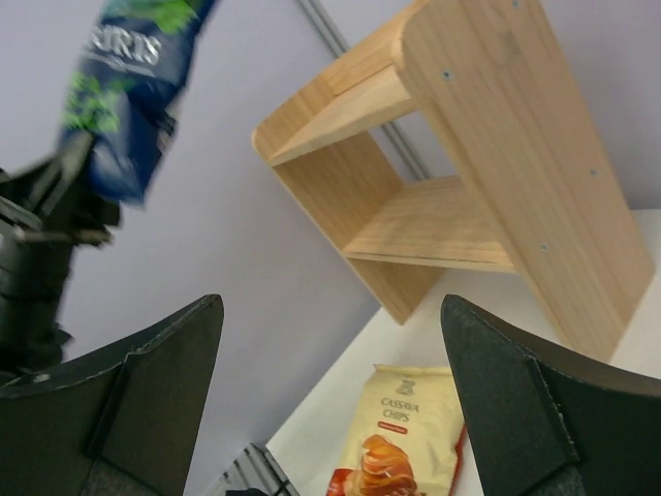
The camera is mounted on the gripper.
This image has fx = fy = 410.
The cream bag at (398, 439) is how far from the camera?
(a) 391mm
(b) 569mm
(b) 569mm
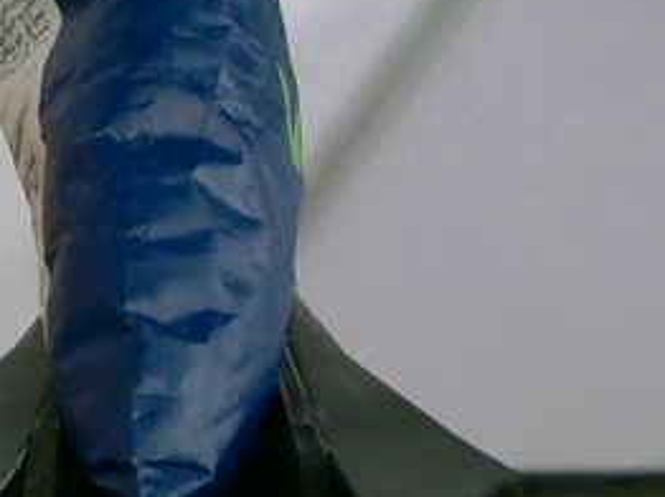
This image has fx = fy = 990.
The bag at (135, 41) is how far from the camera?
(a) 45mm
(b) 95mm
(b) 95mm
